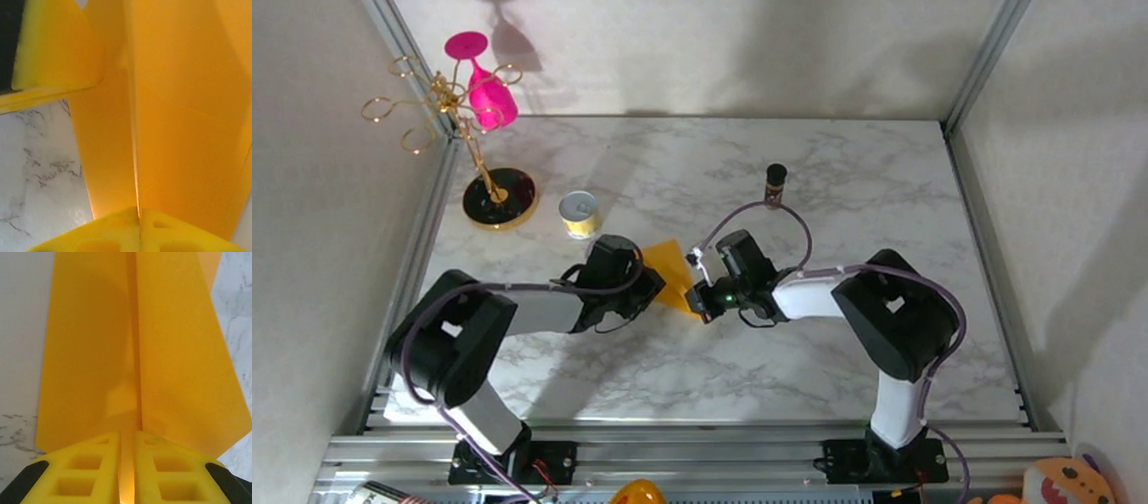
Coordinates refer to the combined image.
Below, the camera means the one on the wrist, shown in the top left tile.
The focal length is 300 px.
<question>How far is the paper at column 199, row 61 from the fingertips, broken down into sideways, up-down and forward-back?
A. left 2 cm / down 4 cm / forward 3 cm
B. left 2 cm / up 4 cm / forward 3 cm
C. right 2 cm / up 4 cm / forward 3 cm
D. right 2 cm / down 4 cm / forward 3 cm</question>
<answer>C</answer>
